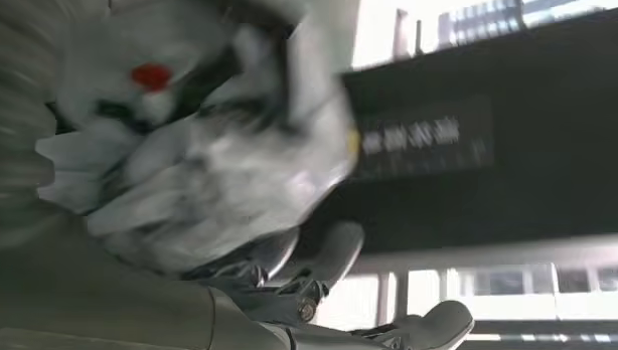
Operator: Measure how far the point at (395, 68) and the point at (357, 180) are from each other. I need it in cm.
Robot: Approximately 8.6 cm.
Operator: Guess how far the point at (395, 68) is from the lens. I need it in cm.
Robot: Approximately 29.3 cm.
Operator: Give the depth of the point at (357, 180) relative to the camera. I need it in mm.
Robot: Approximately 262 mm.
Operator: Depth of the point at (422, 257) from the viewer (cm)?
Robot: Approximately 22.2 cm.
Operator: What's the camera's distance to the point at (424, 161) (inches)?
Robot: Approximately 9.7 in.
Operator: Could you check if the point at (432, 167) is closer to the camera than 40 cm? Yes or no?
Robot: Yes.
